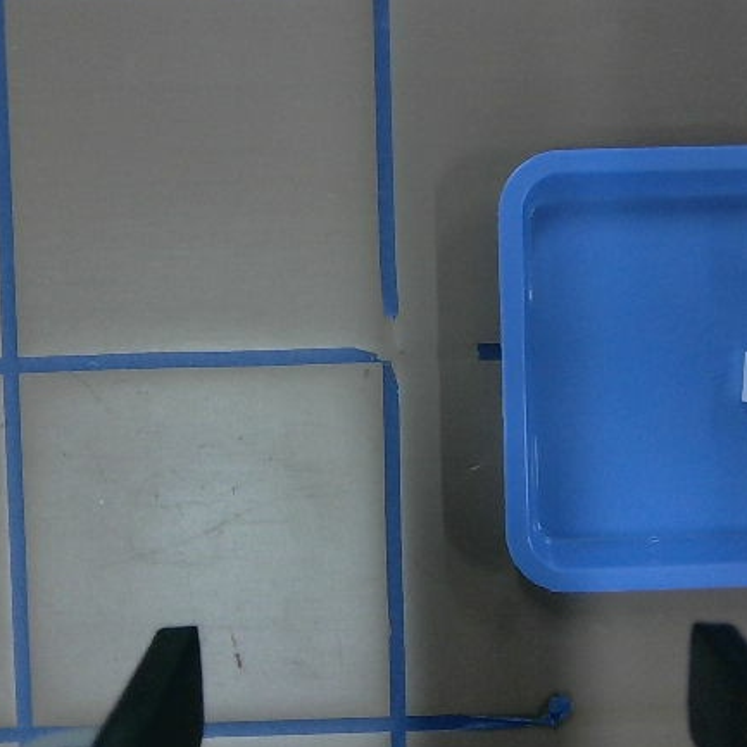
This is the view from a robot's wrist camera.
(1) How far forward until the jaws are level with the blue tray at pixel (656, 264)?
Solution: 35.8 centimetres more.
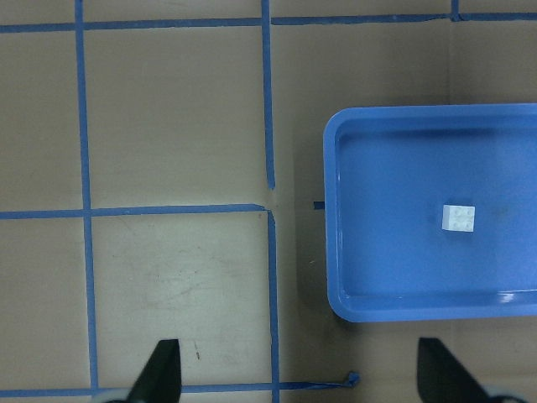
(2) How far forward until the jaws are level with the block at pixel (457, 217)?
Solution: 33.6 centimetres more.
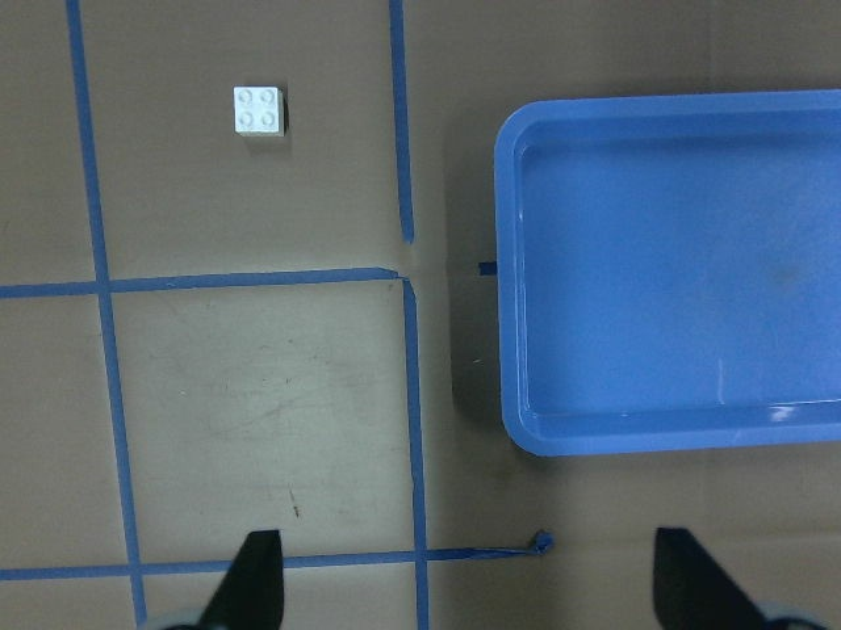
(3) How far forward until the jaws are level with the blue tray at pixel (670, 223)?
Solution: 33.3 centimetres more.
